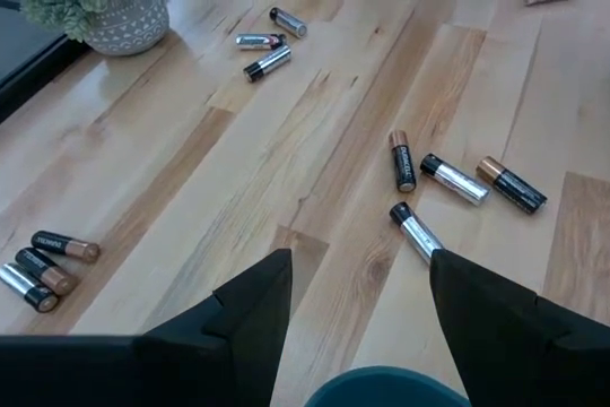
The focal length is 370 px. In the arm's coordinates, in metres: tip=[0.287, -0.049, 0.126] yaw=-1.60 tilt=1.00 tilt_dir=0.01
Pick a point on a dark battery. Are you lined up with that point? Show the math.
Dark battery: at (525, 197)
Spot straight below the gripper: (360, 373)
Offset right in the image ≈ 0.115 m
Offset up in the image ≈ 0.101 m
Image right, in the arm's axes = (cos(yaw), sin(yaw)) = (cos(-1.60), sin(-1.60)) = (-0.029, -1.000)
Image up, in the arm's axes = (-sin(yaw), cos(yaw)) = (1.000, -0.029)
Move = offset right × image right + offset up × image up = 0.115 × (-0.029, -1.000) + 0.101 × (1.000, -0.029) = (0.098, -0.118) m
New position = tip + move = (0.287, -0.049) + (0.098, -0.118) = (0.385, -0.167) m
Length of the move = √(0.098² + (-0.118)²) = 0.153 m
Lined up (within 0.02 m)? 0.153 ≥ 0.02, so no
